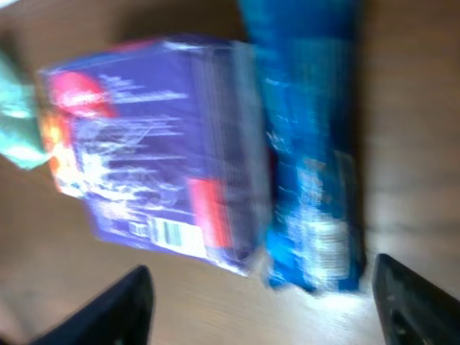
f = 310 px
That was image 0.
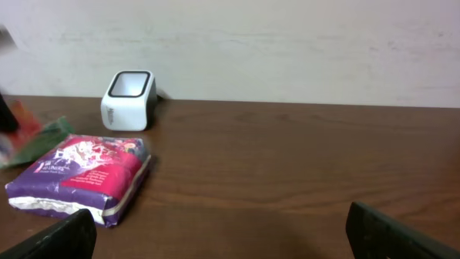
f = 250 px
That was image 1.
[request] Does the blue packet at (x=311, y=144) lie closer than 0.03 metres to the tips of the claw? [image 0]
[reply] no
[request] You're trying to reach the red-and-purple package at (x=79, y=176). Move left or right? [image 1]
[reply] Left, as far as I can tell.
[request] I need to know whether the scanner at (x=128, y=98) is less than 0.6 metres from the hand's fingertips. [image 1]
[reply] yes
